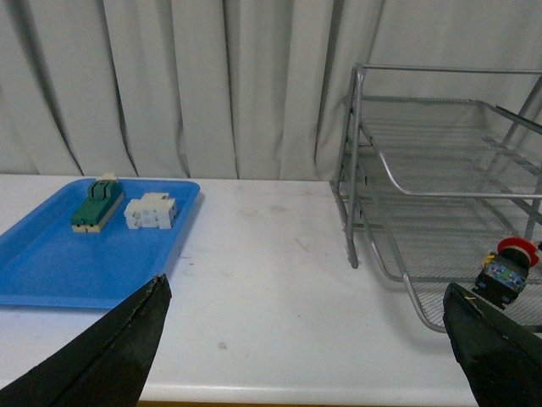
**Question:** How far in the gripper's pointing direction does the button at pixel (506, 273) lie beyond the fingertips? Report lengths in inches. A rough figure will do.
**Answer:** roughly 6 inches

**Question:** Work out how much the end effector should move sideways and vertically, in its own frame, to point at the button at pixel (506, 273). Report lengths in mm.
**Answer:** right by 213 millimeters and down by 141 millimeters

